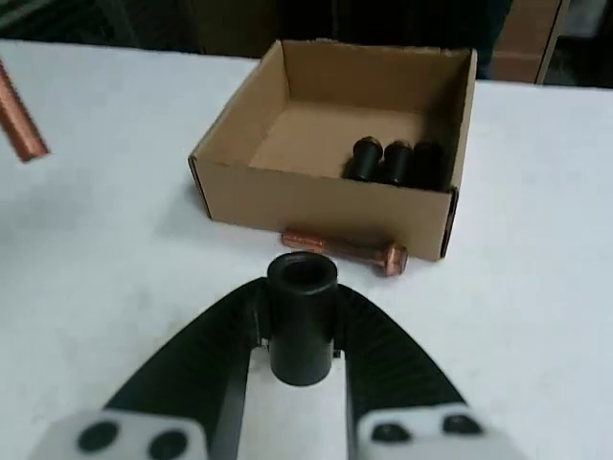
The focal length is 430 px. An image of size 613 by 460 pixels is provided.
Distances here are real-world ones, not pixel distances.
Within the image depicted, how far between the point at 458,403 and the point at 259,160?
0.27 m

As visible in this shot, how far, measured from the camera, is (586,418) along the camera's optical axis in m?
0.18

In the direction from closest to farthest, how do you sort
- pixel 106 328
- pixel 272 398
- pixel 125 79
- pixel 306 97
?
pixel 272 398
pixel 106 328
pixel 306 97
pixel 125 79

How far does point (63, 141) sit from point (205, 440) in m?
0.36

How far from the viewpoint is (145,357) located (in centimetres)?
22.0

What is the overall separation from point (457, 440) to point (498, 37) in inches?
43.11

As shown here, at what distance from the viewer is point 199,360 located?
9.4 cm

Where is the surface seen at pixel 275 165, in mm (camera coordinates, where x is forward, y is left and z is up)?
(318, 29, 48)

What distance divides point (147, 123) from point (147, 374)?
329 mm

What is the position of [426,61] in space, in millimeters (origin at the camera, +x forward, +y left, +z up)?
(320, -82, 124)

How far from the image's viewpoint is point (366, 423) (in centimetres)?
7.6

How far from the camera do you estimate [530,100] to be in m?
0.35

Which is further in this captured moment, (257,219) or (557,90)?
(557,90)

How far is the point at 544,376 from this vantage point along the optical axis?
19.9 centimetres

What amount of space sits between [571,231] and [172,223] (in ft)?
0.81

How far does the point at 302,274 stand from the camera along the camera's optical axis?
12.9 cm

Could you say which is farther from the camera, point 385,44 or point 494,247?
point 385,44

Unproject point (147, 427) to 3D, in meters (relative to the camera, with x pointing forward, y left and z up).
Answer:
(0.074, 0.029, -0.034)

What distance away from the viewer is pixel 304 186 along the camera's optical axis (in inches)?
9.39

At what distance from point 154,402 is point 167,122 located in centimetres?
33.3

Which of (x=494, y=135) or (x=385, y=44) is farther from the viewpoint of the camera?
(x=385, y=44)

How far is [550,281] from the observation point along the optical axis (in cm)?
23.5

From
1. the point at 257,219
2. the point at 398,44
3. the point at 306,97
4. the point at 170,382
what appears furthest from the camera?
the point at 398,44
